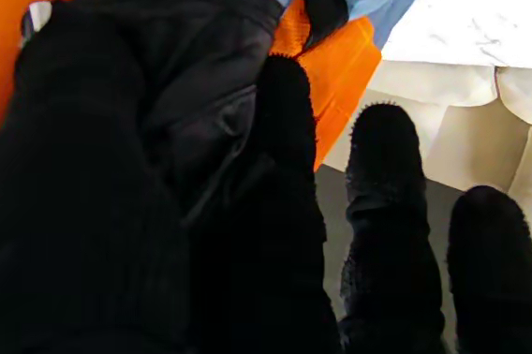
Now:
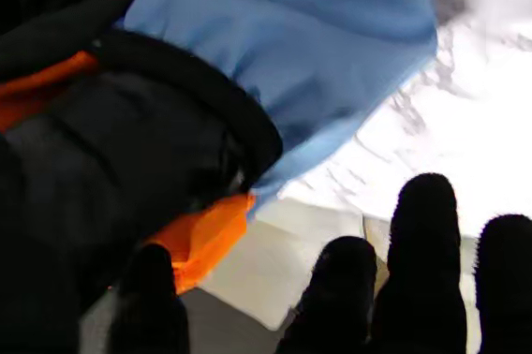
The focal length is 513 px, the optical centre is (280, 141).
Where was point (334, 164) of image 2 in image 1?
[481, 8]
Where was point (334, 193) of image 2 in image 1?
[475, 45]
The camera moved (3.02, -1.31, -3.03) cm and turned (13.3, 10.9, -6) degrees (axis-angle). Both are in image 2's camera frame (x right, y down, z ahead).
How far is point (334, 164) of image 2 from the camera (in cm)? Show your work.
Same point in image 1: (481, 8)
Lens distortion: small
With the camera's turn undone = (481, 8) rotated by (-13.3, -10.9, 6) degrees = (377, 149)
Shift in x = 377 − 334 = 43 px
Pixels from centre = 377 − 280 = 97 px
Depth = (focal length × move right − pixels from centre × move ahead) ÷ shift = (513 × 3.02 − 97 × (-3.03)) ÷ 43 = (1549.26 − (-293.91)) ÷ 43 = 1843.17 ÷ 43 = 42.9 cm
